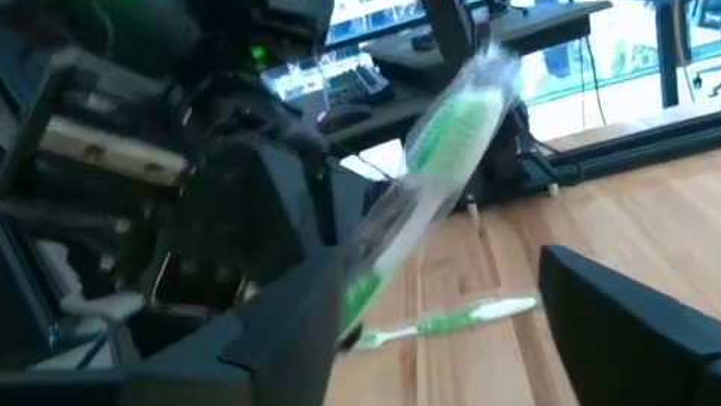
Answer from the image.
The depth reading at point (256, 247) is nineteen centimetres.
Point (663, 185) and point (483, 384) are thirty-four centimetres apart.
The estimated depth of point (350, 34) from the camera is three hundred thirty-five centimetres.
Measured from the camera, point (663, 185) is fifty-three centimetres away.
